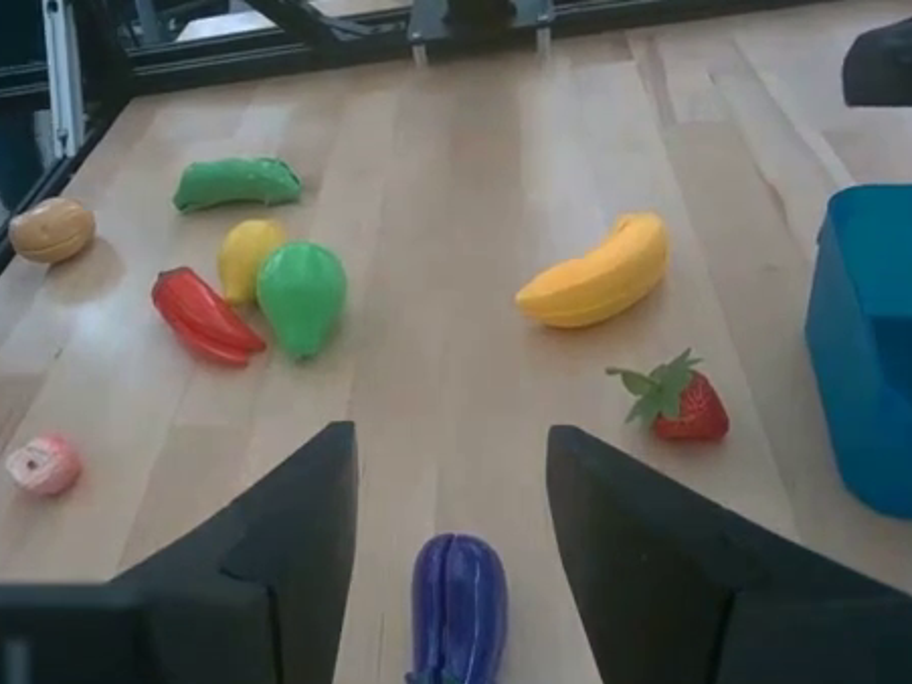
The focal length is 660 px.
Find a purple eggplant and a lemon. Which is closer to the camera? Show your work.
Purple eggplant: pixel (456, 606), depth ≈ 22.2 cm
Lemon: pixel (247, 258), depth ≈ 37.5 cm
Comparison: 22.2 < 37.5
Closer to the camera: purple eggplant
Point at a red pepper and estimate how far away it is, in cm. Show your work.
Position in the image: (205, 316)
Edges: (181, 343), (223, 299)
Span in pixels = sqrt((223 - 181)^2 + (343 - 299)^2) = 61 px
Physical span ≈ 3.4 cm
Depth = focal length * physical span / span in pixels = 660 * 3.4 / 61 = 36.8 cm
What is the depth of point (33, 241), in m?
0.45
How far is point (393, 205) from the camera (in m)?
0.45
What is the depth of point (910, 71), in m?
0.19
